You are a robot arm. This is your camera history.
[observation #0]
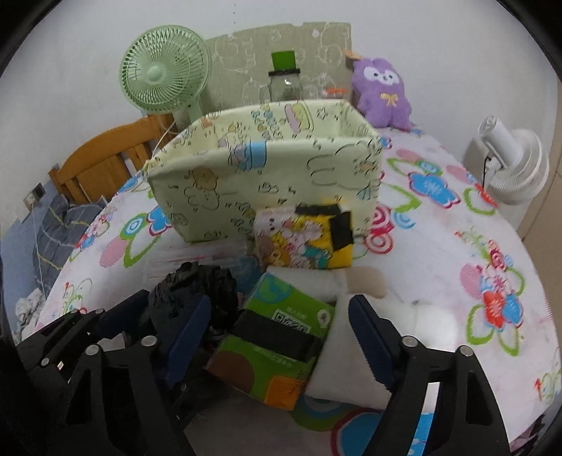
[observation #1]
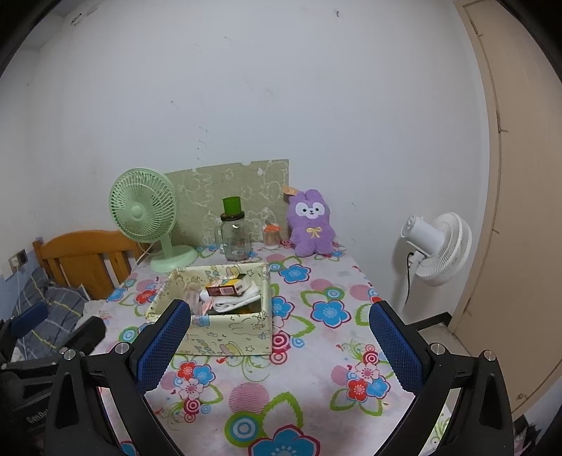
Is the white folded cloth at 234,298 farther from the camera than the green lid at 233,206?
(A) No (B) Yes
A
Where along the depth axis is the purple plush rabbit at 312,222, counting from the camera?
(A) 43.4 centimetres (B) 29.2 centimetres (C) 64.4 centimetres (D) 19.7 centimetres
C
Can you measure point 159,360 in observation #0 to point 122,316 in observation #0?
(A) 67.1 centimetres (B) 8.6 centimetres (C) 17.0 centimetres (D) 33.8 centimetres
B
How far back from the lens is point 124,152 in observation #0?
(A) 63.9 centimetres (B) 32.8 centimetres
A
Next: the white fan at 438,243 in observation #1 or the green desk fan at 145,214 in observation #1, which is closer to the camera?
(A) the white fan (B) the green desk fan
B
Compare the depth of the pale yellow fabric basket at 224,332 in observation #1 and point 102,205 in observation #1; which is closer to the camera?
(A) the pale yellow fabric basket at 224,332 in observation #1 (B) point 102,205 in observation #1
A
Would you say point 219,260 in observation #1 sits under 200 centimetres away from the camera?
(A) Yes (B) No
A
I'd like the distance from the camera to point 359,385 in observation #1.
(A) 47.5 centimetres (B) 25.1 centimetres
B
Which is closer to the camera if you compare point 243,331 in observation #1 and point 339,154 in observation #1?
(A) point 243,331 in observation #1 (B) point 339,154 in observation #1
A
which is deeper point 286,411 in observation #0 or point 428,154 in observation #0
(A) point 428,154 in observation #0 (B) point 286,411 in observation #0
A
